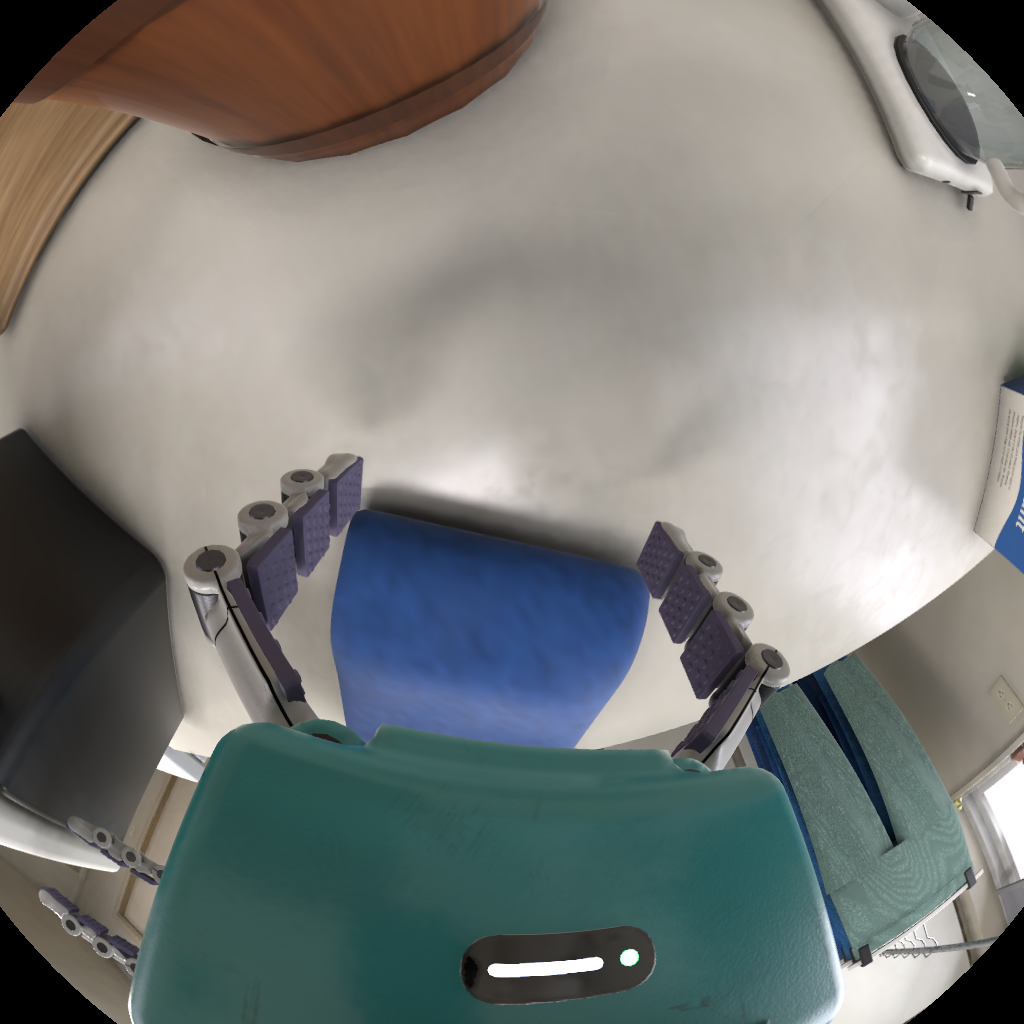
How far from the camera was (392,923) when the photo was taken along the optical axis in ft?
0.064

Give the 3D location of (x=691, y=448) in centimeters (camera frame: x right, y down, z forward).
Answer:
(9.0, -3.2, 18.0)

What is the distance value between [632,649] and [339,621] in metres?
0.145

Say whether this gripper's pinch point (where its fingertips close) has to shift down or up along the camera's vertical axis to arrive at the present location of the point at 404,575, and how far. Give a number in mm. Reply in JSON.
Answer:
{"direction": "down", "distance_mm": 28}

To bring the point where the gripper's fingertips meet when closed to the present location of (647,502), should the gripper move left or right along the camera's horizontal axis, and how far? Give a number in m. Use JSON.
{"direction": "right", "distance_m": 0.072}

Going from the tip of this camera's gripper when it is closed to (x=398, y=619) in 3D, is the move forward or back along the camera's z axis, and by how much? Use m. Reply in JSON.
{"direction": "forward", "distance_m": 0.019}

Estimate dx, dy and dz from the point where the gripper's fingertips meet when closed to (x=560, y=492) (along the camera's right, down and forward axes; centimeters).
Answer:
(2.5, -1.0, 4.3)

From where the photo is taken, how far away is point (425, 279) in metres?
0.144

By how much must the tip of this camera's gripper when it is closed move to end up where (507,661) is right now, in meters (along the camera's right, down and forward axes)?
(-0.001, 0.069, 0.024)

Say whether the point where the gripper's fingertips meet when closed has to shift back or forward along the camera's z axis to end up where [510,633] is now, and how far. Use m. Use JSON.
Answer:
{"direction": "forward", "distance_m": 0.023}

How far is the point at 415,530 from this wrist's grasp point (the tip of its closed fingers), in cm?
5.2

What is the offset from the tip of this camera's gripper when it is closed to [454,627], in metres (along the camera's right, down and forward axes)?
(-0.025, 0.052, 0.021)

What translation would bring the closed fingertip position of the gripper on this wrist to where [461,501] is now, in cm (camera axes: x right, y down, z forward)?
(-2.4, -0.6, 4.5)

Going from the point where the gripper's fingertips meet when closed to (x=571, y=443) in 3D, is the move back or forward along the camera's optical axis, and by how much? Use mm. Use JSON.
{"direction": "forward", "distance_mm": 31}

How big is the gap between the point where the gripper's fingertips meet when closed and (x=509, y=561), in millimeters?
36

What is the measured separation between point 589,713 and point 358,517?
0.163 metres

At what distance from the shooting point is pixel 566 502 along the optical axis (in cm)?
19.5

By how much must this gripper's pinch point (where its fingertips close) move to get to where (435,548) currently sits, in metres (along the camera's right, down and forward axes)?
(-0.033, 0.016, 0.024)

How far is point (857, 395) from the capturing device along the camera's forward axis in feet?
0.527

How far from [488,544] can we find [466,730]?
0.125 meters
